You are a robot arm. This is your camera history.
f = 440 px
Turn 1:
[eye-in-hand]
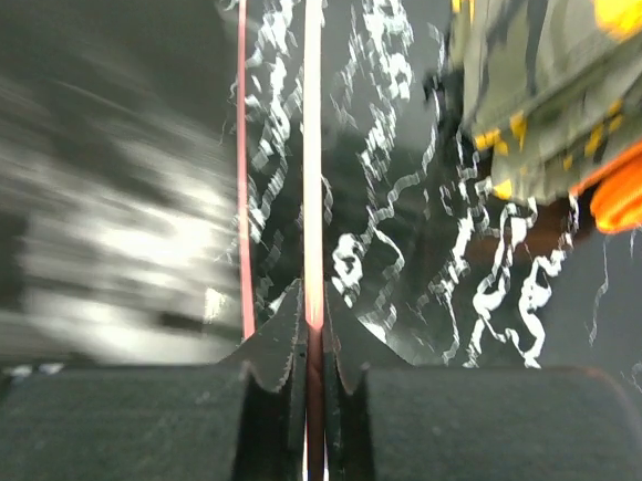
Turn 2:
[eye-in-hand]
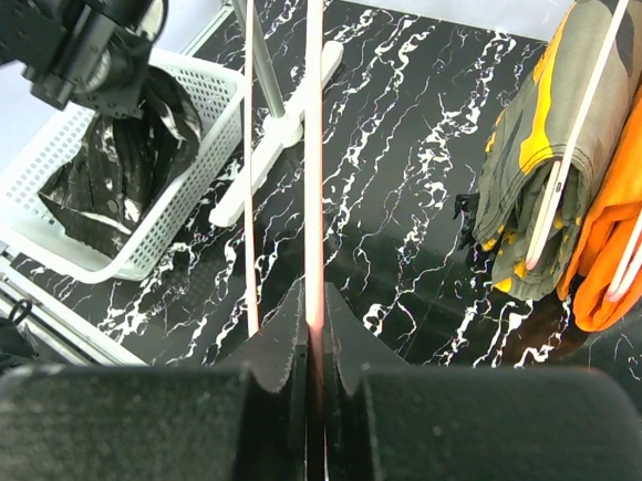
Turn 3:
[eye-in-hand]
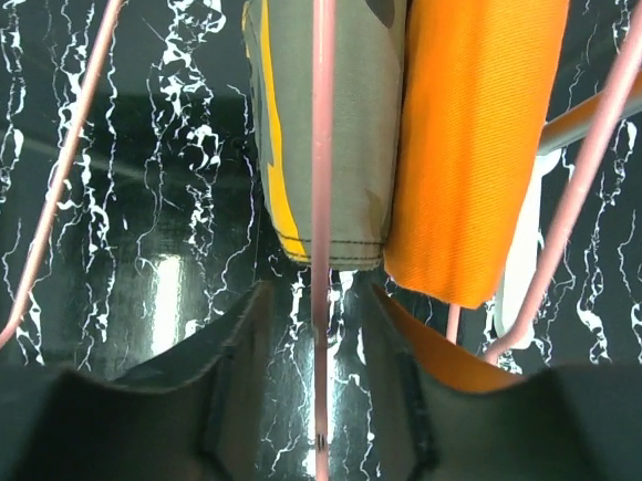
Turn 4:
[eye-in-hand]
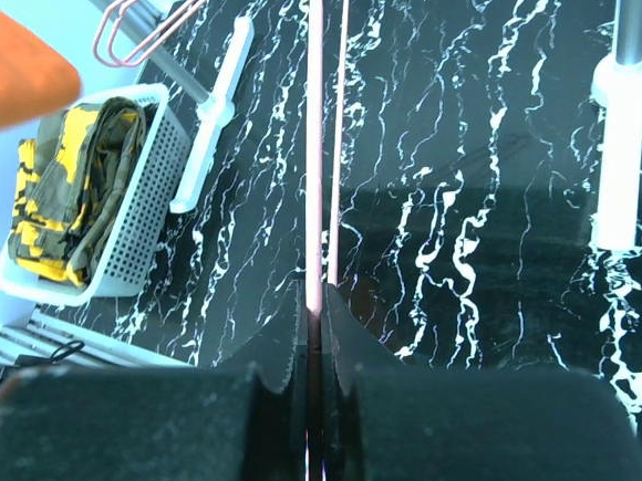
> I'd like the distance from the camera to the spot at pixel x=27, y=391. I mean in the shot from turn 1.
3.3 centimetres
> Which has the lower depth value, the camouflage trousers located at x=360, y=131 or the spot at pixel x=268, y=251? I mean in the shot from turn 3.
the camouflage trousers located at x=360, y=131
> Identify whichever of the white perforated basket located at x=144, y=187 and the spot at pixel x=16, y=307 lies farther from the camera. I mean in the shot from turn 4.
the spot at pixel x=16, y=307
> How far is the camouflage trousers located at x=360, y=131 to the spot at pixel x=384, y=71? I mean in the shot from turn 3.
3.1 centimetres
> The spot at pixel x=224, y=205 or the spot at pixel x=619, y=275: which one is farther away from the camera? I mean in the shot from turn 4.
the spot at pixel x=224, y=205
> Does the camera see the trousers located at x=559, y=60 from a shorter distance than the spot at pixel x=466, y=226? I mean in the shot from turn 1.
yes
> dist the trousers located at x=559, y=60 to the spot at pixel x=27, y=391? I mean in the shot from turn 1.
28.0 centimetres
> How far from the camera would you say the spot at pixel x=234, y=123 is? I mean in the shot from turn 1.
42.4 centimetres
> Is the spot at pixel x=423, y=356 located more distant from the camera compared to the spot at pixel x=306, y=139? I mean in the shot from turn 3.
no
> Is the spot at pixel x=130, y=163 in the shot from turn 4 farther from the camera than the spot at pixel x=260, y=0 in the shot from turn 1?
yes
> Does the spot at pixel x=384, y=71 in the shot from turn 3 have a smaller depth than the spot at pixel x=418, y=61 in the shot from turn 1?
yes
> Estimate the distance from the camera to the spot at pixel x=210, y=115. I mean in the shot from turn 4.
69.2 centimetres
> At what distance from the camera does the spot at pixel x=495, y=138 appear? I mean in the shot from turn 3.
16.8 centimetres
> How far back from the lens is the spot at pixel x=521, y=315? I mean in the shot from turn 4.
41.0 centimetres
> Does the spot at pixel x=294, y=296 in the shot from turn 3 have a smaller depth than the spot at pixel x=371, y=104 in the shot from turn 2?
yes
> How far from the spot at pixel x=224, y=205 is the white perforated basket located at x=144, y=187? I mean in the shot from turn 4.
11.5 centimetres
